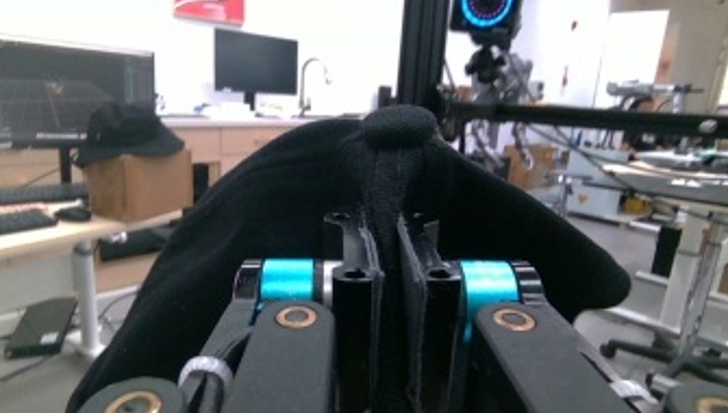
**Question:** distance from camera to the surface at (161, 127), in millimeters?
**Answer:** 1339 mm

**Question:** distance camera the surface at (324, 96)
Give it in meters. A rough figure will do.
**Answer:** 3.61 m

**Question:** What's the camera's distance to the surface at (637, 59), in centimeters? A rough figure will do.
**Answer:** 502 cm

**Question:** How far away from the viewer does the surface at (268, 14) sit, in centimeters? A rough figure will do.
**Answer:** 324 cm

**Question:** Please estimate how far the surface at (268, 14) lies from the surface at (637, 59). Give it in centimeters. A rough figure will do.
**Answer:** 387 cm

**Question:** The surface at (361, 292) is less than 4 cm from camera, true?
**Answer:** No

